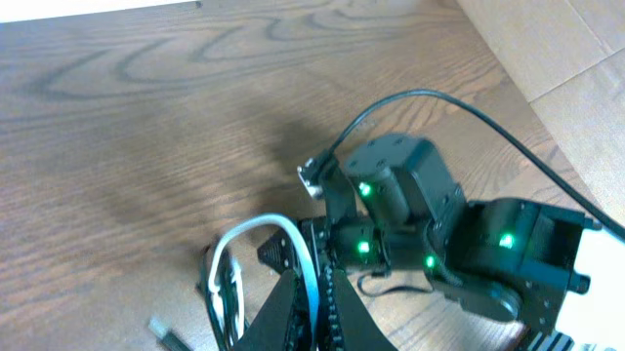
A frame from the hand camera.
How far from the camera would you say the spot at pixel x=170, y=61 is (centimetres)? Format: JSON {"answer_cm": 45.4}
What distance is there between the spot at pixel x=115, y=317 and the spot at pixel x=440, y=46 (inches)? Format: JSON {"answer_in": 30.2}
